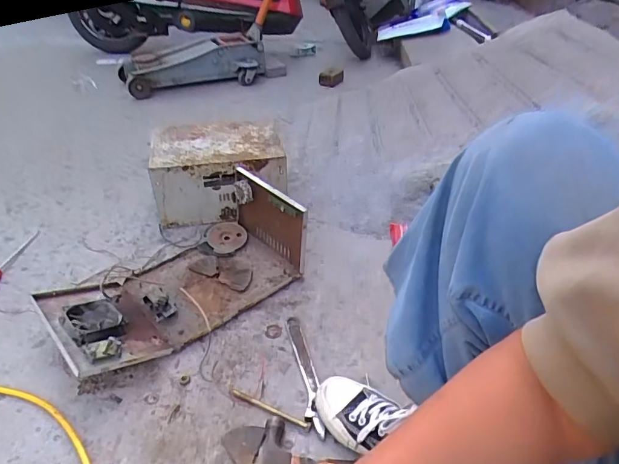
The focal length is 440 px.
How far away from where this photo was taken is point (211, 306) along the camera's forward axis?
847 millimetres

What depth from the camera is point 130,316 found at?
0.785 meters

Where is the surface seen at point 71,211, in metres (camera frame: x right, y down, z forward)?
(-0.557, -0.049, 1.064)

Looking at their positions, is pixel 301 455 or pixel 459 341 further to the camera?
pixel 301 455

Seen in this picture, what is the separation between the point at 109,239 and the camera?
0.994 metres

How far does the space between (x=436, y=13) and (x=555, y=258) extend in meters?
1.727

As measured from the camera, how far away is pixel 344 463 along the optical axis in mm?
617

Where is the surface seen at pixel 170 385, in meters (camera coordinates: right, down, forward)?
(-0.224, 0.248, 0.728)

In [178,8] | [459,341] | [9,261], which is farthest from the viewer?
[178,8]

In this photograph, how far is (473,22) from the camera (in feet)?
5.181

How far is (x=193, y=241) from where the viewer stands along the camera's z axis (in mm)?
993

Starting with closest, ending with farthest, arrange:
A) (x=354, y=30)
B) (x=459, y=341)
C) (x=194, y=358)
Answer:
(x=459, y=341), (x=194, y=358), (x=354, y=30)

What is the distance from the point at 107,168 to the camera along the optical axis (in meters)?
1.224

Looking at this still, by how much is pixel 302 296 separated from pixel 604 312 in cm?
69.5

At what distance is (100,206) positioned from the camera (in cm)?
108.7

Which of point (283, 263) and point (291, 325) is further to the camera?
point (283, 263)

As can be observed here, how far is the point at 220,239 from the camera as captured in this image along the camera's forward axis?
98.0cm

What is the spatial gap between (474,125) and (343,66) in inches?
30.88

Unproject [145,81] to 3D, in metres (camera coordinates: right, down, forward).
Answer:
(-0.545, -0.502, 1.506)

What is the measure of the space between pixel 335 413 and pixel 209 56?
4.233 feet

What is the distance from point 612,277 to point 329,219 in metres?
0.868

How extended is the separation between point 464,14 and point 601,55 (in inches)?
25.69
